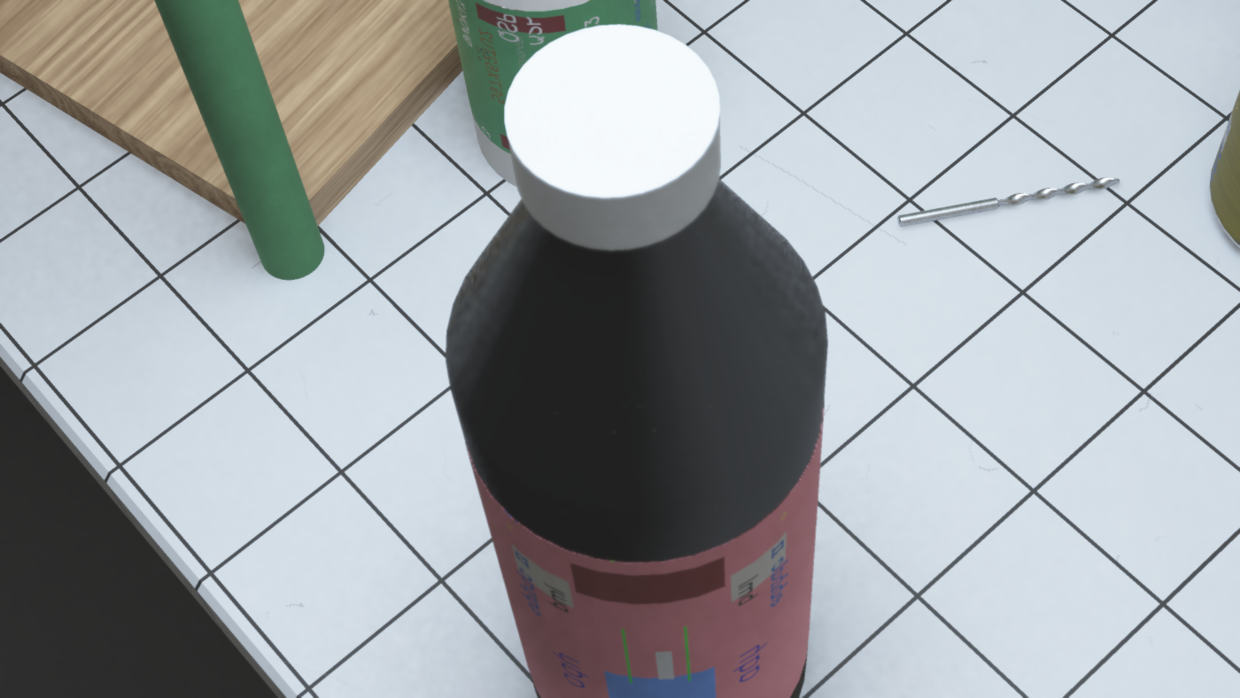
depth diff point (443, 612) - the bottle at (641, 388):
16 centimeters
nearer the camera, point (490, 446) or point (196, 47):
point (490, 446)
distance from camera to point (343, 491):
47 centimeters
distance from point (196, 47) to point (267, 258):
9 centimeters
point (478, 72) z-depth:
47 centimeters
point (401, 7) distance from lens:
53 centimeters
